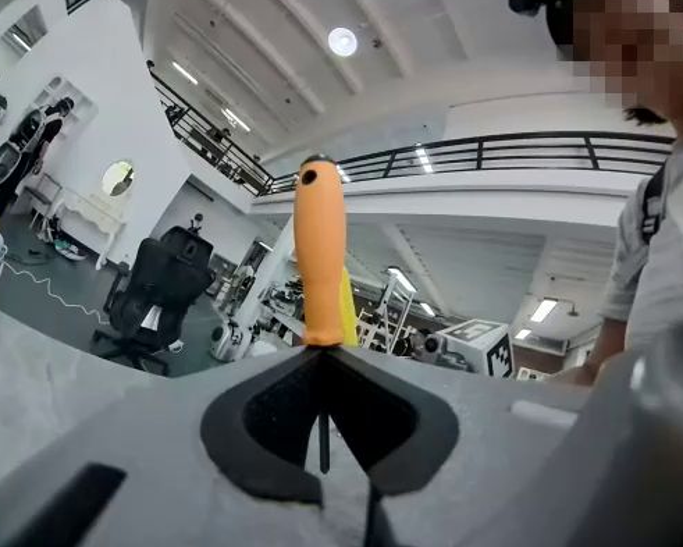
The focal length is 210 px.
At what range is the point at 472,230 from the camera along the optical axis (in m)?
2.435

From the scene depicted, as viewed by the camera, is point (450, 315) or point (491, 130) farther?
point (450, 315)

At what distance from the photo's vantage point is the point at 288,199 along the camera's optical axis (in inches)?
150.61

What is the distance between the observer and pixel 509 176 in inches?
60.33

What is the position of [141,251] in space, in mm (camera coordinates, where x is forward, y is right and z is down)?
(918, -1167, -90)

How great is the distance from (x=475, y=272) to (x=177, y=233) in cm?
410.3

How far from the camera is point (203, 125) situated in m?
4.327

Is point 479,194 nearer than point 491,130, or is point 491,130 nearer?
point 479,194

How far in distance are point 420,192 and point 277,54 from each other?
224.45 inches

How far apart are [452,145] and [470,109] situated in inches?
43.68

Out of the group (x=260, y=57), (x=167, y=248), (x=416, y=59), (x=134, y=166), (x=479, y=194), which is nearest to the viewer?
(x=167, y=248)

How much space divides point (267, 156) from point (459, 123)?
649.2 cm

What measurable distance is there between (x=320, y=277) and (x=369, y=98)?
6.058 metres

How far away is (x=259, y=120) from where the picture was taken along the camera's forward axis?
6.083 metres

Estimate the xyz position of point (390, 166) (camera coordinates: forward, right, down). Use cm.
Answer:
(290.4, 76.9, -160.4)

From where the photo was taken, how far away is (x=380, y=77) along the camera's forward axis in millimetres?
3840

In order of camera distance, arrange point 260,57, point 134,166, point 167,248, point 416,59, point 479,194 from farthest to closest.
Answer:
point 260,57, point 416,59, point 134,166, point 479,194, point 167,248

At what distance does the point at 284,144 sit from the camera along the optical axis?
20.329 ft

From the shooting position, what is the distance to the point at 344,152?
220.64 inches

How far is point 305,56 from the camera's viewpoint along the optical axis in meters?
3.660

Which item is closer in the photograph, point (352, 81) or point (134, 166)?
point (134, 166)

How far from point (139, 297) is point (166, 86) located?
5642 millimetres

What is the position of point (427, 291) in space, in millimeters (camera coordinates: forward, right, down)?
(4922, 2055, 460)
